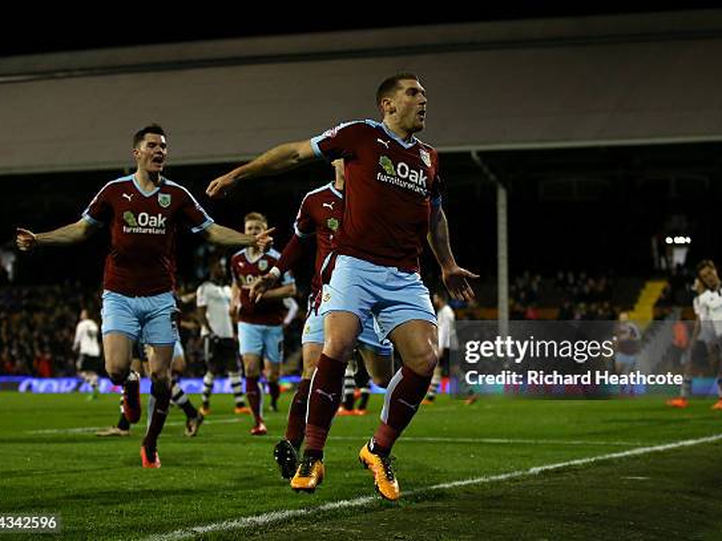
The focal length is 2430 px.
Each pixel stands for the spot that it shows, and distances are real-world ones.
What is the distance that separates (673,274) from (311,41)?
14.3 meters

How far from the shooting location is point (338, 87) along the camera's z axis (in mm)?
65505

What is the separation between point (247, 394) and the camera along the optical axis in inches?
1047

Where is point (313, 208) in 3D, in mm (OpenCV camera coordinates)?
(-373, -487, 18987)

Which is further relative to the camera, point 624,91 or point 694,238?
point 694,238

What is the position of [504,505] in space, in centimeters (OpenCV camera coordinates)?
(83, 135, 1399)

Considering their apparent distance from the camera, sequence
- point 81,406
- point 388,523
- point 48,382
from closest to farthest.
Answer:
point 388,523, point 81,406, point 48,382

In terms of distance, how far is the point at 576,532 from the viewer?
1209 cm

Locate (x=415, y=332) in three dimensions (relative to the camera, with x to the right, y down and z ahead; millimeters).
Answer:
(305, 350, 13631)

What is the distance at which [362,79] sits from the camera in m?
66.3

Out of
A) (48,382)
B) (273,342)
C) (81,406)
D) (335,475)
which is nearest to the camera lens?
(335,475)

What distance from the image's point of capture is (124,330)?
60.3 ft

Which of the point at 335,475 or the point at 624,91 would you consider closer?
the point at 335,475

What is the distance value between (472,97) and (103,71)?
17.3 metres

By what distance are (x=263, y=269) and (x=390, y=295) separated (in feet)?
47.5

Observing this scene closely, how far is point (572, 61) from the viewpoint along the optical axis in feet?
205

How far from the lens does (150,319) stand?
18635 millimetres

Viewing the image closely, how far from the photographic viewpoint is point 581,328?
5316 cm

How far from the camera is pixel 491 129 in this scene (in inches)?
2240

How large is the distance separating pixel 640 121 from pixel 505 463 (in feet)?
117

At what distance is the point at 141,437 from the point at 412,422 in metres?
6.44

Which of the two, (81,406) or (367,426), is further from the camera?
(81,406)

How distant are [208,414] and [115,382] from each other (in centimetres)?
1749
